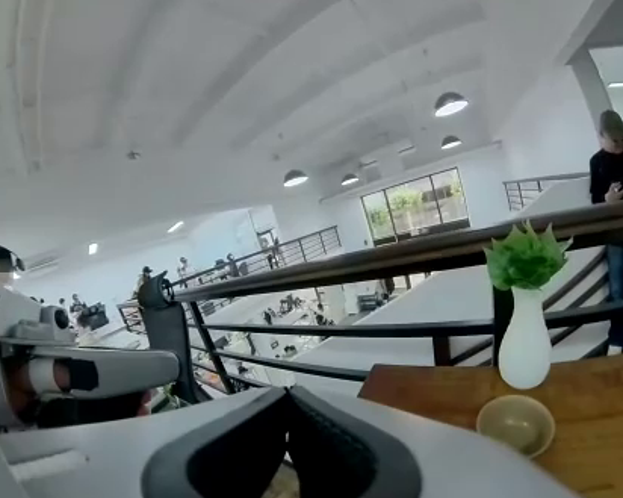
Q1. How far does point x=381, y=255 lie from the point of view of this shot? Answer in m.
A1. 0.60

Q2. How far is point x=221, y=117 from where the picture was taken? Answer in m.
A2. 3.85

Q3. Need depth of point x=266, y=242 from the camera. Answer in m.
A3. 6.80

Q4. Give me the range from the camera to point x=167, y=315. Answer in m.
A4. 0.98

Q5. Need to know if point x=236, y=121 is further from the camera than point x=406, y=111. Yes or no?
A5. No.

